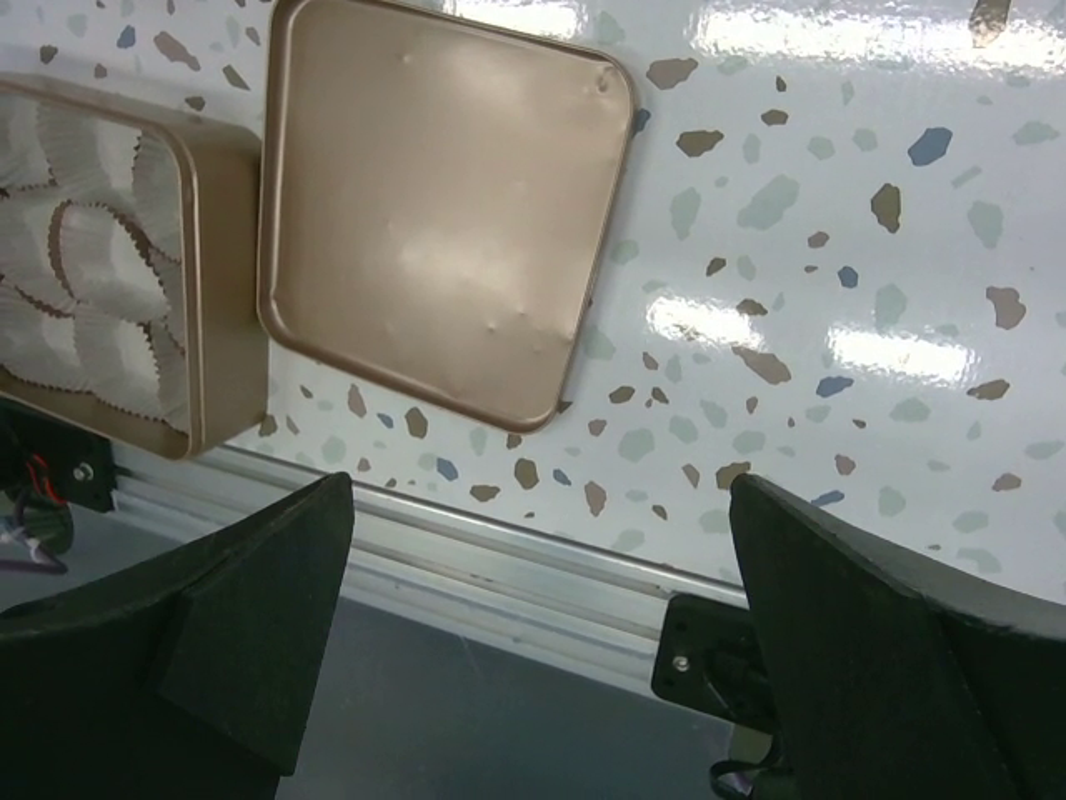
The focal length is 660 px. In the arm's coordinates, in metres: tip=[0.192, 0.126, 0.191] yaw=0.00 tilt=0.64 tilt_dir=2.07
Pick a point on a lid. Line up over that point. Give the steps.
Lid: at (445, 150)
Where the gripper would land: (671, 331)
Gap right in the image: about -0.113 m
Gap up in the image: about 0.082 m
Image right, in the arm's axes = (cos(yaw), sin(yaw)) = (cos(0.00), sin(0.00)) = (1.000, 0.000)
Image up, in the arm's axes = (-sin(yaw), cos(yaw)) = (0.000, 1.000)
Move = gap right * image right + gap up * image up = -0.113 * (1.000, 0.000) + 0.082 * (0.000, 1.000) = (-0.113, 0.082) m
Target = tip + move = (0.192, 0.126) + (-0.113, 0.082) = (0.079, 0.208) m
Distance to move = sqrt((-0.113)^2 + 0.082^2) = 0.140 m
Lined up already (within 0.02 m)? 0.140 >= 0.02, so no
